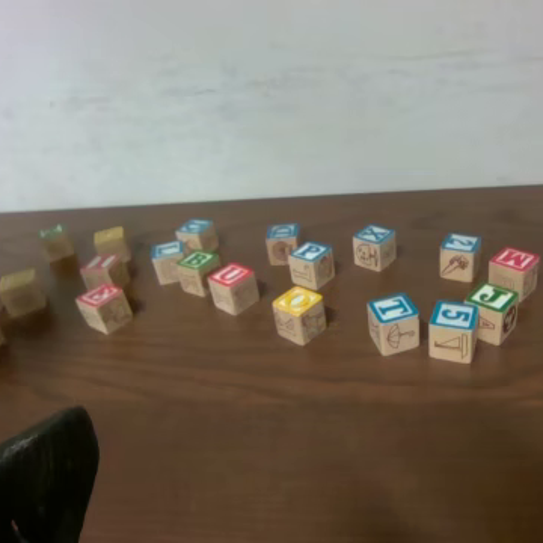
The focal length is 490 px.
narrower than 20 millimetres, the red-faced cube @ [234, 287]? no
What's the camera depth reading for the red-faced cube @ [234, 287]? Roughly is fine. 411 millimetres
